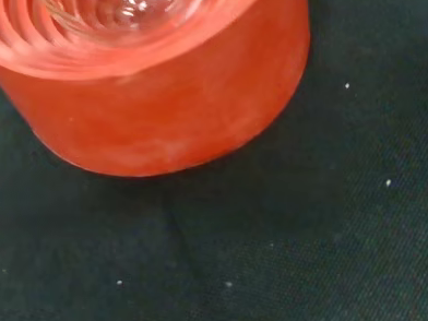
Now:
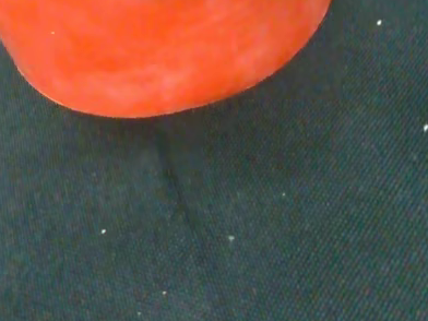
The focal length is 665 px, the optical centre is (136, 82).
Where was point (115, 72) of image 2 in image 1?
[124, 145]
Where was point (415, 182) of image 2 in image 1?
[380, 233]
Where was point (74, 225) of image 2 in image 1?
[96, 277]
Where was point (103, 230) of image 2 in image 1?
[118, 281]
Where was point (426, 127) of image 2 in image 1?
[388, 181]
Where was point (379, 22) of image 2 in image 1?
[347, 85]
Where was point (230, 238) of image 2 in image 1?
[228, 284]
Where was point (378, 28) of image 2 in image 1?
[346, 91]
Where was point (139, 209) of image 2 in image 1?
[150, 261]
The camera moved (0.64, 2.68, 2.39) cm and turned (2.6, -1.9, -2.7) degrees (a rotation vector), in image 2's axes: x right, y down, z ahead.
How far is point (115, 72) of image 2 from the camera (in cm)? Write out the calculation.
Same point in image 1: (124, 145)
Lens distortion: small
Without the rotation = (124, 145) rotated by (-2.6, 1.9, 2.7) degrees = (142, 175)
Shift in y = 175 − 72 = 103 px
Pixels from centre = 175 − 82 = 93 px
Depth = (focal length × move down − pixels from centre × move ahead) / shift = (665 × 2.68 − 93 × 2.39) / 103 = (1782.2 − 222.27) / 103 = 1559.93 / 103 = 15.1 cm
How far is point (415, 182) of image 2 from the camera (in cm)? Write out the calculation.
Same point in image 1: (380, 233)
Lens distortion: small
Without the rotation = (380, 233) rotated by (-2.6, 1.9, 2.7) degrees = (400, 279)
Shift in y = 279 − 182 = 97 px
Pixels from centre = 279 − 82 = 197 px
Depth = (focal length × move down − pixels from centre × move ahead) / shift = (665 × 2.68 − 197 × 2.39) / 97 = (1782.2 − 470.83) / 97 = 1311.37 / 97 = 13.5 cm
